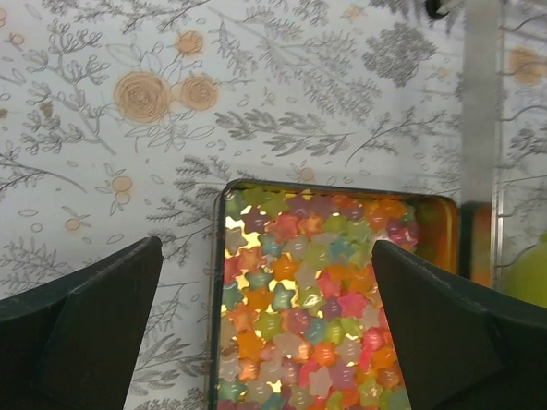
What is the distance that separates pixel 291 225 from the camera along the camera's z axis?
0.893 ft

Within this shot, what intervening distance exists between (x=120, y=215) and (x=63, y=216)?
0.037 meters

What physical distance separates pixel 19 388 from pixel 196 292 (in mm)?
198

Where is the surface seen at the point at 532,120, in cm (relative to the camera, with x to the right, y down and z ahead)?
(25.3, -8.3, 35.2)

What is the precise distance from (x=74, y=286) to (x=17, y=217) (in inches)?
7.45

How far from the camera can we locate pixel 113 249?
25.1 centimetres

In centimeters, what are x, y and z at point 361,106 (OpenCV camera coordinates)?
(7.5, -8.3, 30.6)

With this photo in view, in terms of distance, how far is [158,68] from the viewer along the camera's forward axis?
0.267 meters

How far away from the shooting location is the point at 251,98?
0.929 feet

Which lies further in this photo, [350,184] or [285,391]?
[350,184]

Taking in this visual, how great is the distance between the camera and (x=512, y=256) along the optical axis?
0.334 m

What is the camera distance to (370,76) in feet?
1.017

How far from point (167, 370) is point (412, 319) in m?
0.203

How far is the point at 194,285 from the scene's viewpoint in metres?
0.263

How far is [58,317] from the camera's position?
3.07 inches

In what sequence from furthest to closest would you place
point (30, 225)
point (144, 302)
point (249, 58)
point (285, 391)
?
point (249, 58) → point (285, 391) → point (30, 225) → point (144, 302)

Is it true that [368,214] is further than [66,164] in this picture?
Yes

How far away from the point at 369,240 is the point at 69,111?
0.239 metres

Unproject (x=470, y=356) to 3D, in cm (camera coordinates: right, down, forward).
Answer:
(4.3, 3.3, 7.9)

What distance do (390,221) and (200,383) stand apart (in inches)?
7.43

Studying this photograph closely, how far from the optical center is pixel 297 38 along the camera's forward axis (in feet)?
0.971

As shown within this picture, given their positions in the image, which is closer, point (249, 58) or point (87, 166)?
point (87, 166)

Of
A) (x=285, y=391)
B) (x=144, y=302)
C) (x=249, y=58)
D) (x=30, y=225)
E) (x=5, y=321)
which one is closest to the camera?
(x=5, y=321)
